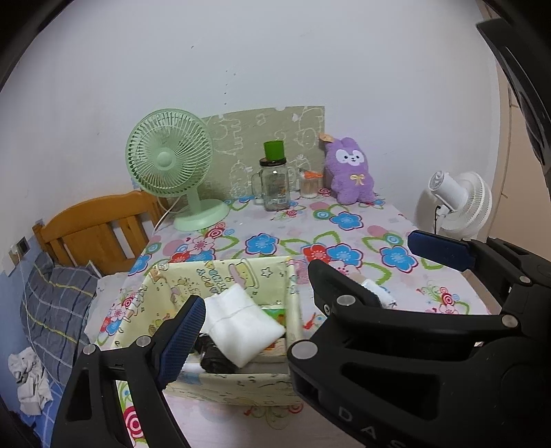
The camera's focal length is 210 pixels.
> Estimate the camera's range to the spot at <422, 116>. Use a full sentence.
The camera is separated from the spot at <422, 116> by 22.4 in.
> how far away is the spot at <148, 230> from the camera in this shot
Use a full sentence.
Seen from the camera, the spot at <148, 230> lies at a depth of 28.0 in.
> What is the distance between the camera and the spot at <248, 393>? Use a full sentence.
The camera sees the spot at <248, 393> at a depth of 5.8 in.
